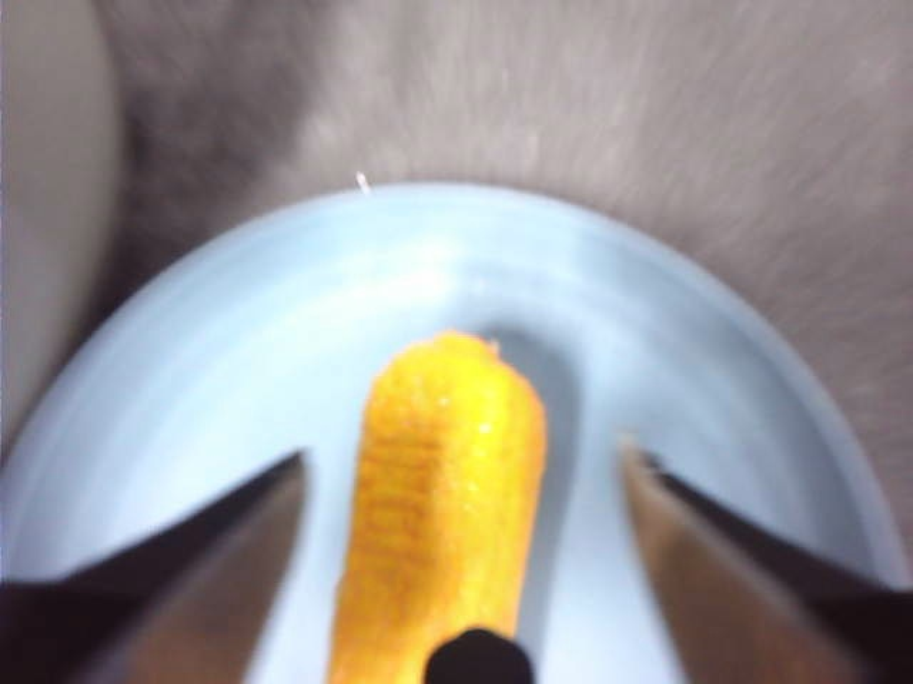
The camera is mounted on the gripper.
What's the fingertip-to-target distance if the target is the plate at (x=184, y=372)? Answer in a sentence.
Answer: Distance from the claw tips to the plate at (x=184, y=372) is estimated at 8.1 centimeters.
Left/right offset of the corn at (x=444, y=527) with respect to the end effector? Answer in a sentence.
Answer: The lateral move that lines the hand up with the corn at (x=444, y=527) is 0.4 centimeters to the left.
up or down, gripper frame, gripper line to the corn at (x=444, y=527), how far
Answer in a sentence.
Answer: Viewed through the wrist-mounted camera, the corn at (x=444, y=527) is displaced vertically from the gripper's boresight by 0.6 centimeters down.
